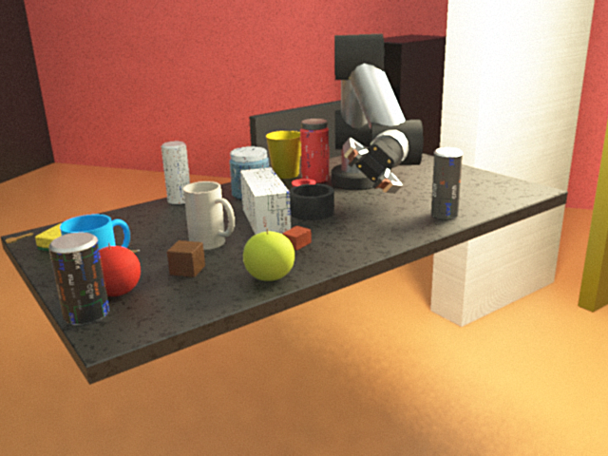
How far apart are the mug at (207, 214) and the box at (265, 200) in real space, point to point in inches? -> 4.4 in or so.
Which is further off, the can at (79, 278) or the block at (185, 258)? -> The block is the farther one.
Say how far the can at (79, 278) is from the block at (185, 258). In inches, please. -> approx 7.7 in
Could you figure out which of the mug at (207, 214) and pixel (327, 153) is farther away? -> Pixel (327, 153), it's more distant.
